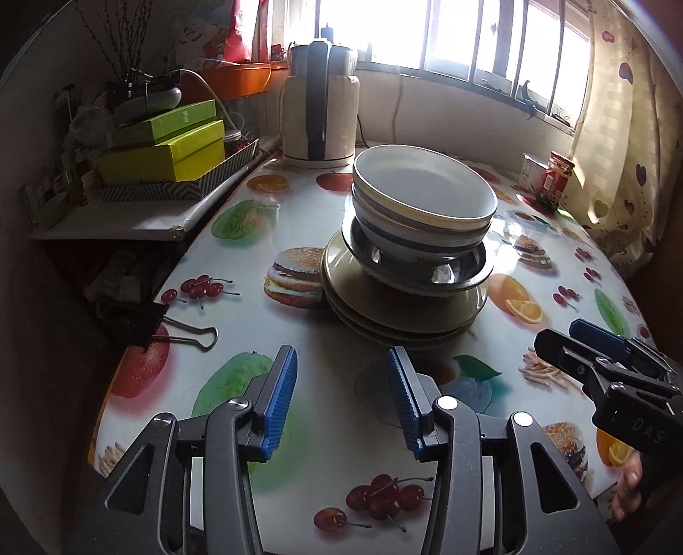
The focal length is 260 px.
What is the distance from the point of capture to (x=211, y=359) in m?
0.18

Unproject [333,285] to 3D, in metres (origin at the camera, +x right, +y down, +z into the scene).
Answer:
(-0.005, 0.000, 0.199)

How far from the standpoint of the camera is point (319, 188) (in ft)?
1.24

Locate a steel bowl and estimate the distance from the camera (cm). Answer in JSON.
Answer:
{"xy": [427, 273], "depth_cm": 17.9}

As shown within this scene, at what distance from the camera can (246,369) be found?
0.18 meters

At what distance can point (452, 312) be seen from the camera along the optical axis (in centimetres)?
18.5

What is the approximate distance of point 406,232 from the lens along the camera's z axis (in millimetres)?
153

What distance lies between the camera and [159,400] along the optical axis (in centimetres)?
15.1

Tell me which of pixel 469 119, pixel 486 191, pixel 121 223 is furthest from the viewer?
pixel 469 119

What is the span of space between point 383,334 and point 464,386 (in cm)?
7.9

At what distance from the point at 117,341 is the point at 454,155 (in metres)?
1.36

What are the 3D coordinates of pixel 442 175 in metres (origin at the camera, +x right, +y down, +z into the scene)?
(0.088, -0.095, 0.198)

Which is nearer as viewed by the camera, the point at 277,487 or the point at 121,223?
the point at 277,487

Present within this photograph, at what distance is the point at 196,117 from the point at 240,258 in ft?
1.04

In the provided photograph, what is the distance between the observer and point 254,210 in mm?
327

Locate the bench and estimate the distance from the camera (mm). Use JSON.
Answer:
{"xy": [299, 461], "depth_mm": 137}

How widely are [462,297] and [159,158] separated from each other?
0.46m

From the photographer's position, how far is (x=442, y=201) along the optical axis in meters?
0.19

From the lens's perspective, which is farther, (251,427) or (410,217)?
(410,217)
